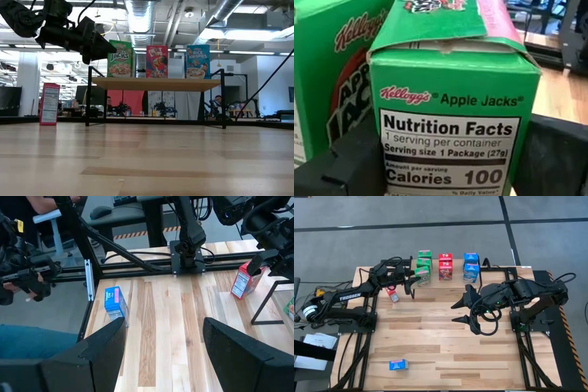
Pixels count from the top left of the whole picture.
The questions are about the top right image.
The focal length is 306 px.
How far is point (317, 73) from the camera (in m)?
0.11
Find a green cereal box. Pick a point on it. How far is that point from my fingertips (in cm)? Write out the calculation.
Where the fingertips would meet: at (442, 124), depth: about 11.0 cm
Green cereal box: at (449, 106), depth: about 7.9 cm
Ahead = object depth - fingertip depth = 7.9 - 11.0 = -3.1 cm
Right of the fingertips: about -0.1 cm
Down from the fingertips: about -1.0 cm
Straight-line distance = sqrt(ahead^2 + right^2 + down^2) = sqrt((-3.1)^2 + (-0.1)^2 + (-1.0)^2) = 3.3 cm
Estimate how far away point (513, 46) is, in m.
0.08
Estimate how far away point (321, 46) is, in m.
0.10
